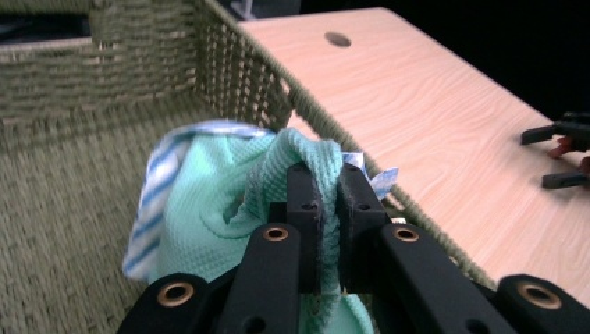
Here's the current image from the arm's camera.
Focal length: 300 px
Measured from the camera, point (x=105, y=167) is 25.3 centimeters away.
Comparing point (x=501, y=117) with point (x=21, y=67), the object at greater depth is point (x=501, y=117).
The vector from point (x=315, y=54) to point (x=400, y=22) has a length of 30.5 centimeters.
In terms of distance to the camera, between point (x=315, y=54) and point (x=18, y=226) the larger belongs to point (x=315, y=54).
The scene depth at point (x=400, y=22) is 65.9 centimeters.
The scene depth at point (x=525, y=123) is 51.7 centimeters.
